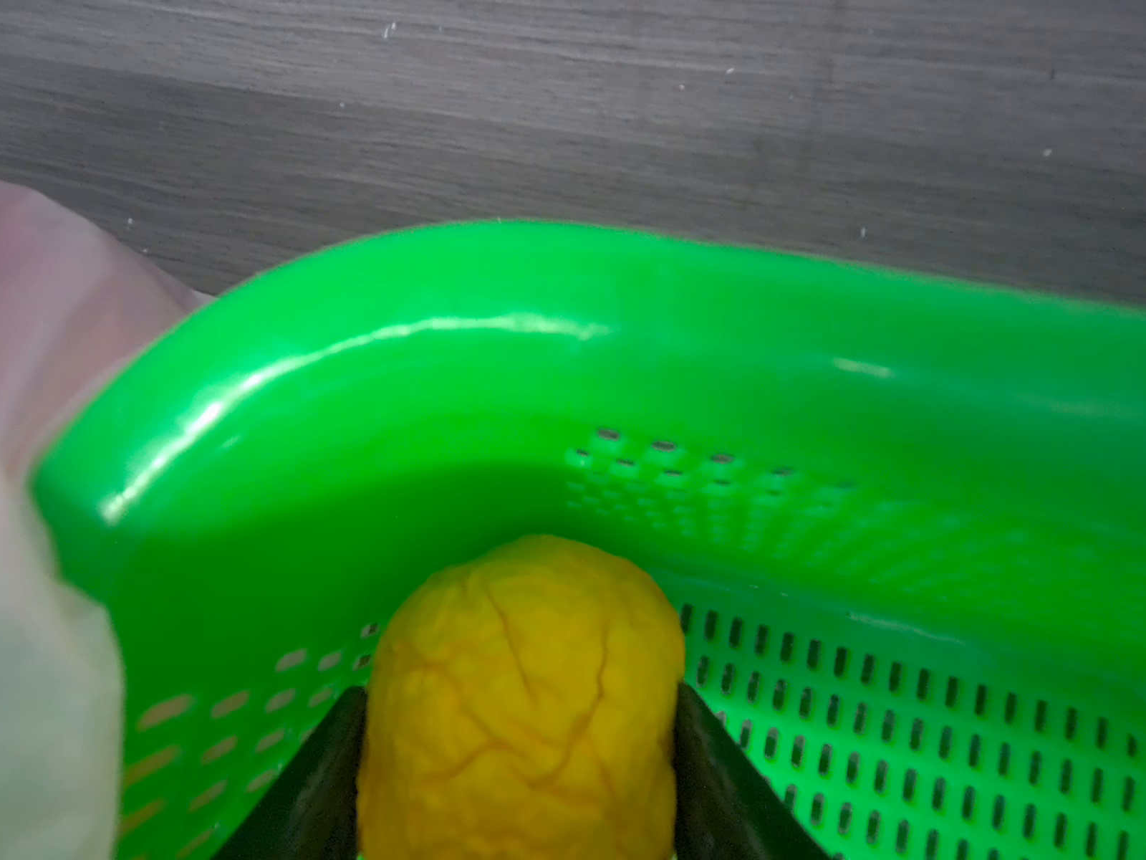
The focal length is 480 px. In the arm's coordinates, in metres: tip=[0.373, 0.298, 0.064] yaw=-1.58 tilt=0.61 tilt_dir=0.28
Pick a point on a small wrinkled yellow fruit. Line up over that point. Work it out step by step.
Small wrinkled yellow fruit: pixel (530, 658)
Spot straight below the gripper: (510, 709)
Error right in the image ≈ 0.007 m
Error up in the image ≈ 0.014 m
Image right, in the arm's axes = (cos(yaw), sin(yaw)) = (cos(-1.58), sin(-1.58)) = (-0.009, -1.000)
Image up, in the arm's axes = (-sin(yaw), cos(yaw)) = (1.000, -0.009)
Move = error right · image right + error up · image up = 0.007 · (-0.009, -1.000) + 0.014 · (1.000, -0.009) = (0.014, -0.007) m
Target = tip + move = (0.373, 0.298) + (0.014, -0.007) = (0.387, 0.291) m
Length of the move = √(0.014² + (-0.007)²) = 0.016 m
Already lined up (within 0.02 m)? 0.016 < 0.02, so yes
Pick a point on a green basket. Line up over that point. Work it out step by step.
Green basket: pixel (912, 479)
Spot straight below the gripper: (510, 709)
Error right in the image ≈ 0.052 m
Error up in the image ≈ 0.040 m
Image right, in the arm's axes = (cos(yaw), sin(yaw)) = (cos(-1.58), sin(-1.58)) = (-0.009, -1.000)
Image up, in the arm's axes = (-sin(yaw), cos(yaw)) = (1.000, -0.009)
Move = error right · image right + error up · image up = 0.052 · (-0.009, -1.000) + 0.040 · (1.000, -0.009) = (0.040, -0.052) m
Target = tip + move = (0.373, 0.298) + (0.040, -0.052) = (0.413, 0.246) m
Length of the move = √(0.040² + (-0.052)²) = 0.066 m
Already lined up (within 0.02 m)? 0.066 ≥ 0.02, so no
